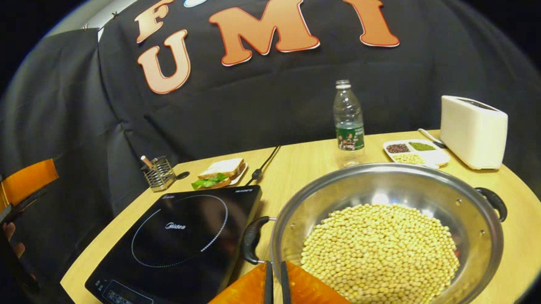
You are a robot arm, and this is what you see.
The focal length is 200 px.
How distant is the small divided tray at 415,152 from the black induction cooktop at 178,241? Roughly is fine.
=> Around 0.57 metres
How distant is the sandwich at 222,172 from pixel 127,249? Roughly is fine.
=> Around 0.32 metres
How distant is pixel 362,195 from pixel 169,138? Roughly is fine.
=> Around 0.90 metres
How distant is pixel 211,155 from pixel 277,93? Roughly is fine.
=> Around 0.44 metres
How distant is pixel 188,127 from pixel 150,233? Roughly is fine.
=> Around 0.65 metres
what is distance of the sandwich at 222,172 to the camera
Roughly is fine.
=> Around 0.50 metres
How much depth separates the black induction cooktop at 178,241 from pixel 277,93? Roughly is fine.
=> Around 0.46 metres
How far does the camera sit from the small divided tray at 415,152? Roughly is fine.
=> Around 0.41 metres
